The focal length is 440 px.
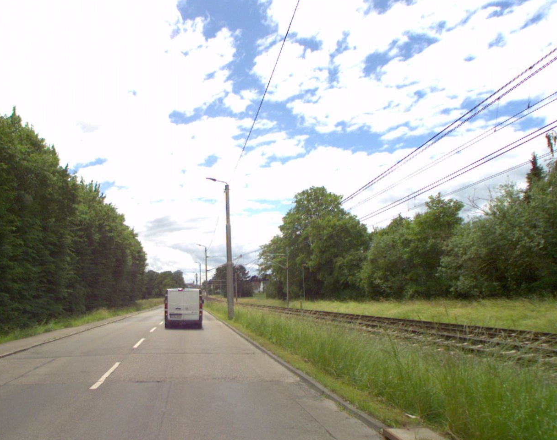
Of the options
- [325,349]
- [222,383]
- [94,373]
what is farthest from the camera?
[325,349]

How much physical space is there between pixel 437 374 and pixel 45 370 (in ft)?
25.2

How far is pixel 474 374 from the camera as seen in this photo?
486 cm

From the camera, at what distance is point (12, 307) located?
19.5 meters

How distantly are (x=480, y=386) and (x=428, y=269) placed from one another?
138ft

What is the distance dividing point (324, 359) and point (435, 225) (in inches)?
1530

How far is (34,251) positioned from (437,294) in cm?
3551

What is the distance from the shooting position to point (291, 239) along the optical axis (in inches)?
3057

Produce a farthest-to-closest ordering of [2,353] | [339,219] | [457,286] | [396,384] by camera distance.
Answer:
[339,219]
[457,286]
[2,353]
[396,384]

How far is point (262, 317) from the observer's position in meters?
17.7

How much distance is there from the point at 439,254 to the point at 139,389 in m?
41.6

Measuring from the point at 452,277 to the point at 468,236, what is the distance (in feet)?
18.2

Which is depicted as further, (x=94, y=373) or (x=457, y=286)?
(x=457, y=286)

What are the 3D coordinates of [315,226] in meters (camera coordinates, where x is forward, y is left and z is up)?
(65.59, -4.53, -1.15)

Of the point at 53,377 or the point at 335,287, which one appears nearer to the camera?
the point at 53,377

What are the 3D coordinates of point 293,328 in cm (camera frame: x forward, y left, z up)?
(1253, -37, -300)

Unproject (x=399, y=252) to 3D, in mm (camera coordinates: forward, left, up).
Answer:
(49118, -11664, -3576)

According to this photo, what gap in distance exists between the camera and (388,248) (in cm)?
5052

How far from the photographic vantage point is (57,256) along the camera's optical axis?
30.1 metres

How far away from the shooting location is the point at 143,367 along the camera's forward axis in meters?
9.11

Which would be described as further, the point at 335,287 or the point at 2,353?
the point at 335,287

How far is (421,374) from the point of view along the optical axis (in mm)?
5687

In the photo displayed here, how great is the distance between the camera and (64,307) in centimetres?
3050
